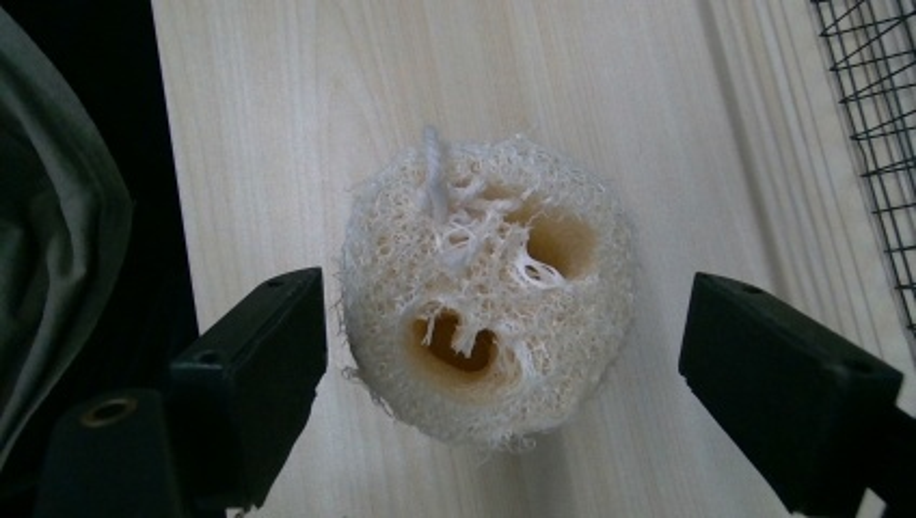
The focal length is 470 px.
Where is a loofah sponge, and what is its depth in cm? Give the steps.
Pixel: (487, 273)
Edge pixels: (343, 278), (631, 305)
Apparent span = sqrt((631 - 343)^2 + (305 - 278)^2) = 289 px
Actual span: about 5.7 cm
Depth = focal length * actual span / apparent span = 470 * 5.7 / 289 = 9.3 cm
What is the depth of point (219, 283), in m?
0.176
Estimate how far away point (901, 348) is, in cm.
15.9
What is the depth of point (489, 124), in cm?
17.5
